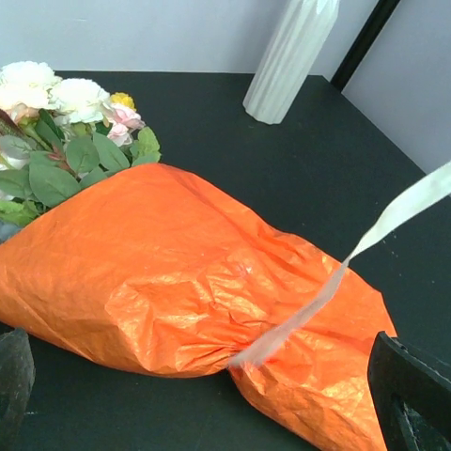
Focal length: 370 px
Which way should the camera pan to push the bouquet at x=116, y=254 out of the frame as quickly as possible: right or left? Right
If this photo were printed and then turned round through a half circle, which side would the bouquet be on, right or left? Right
Would panning the wrist camera slightly left bring the orange paper at x=151, y=274 nearer the image centre? Yes
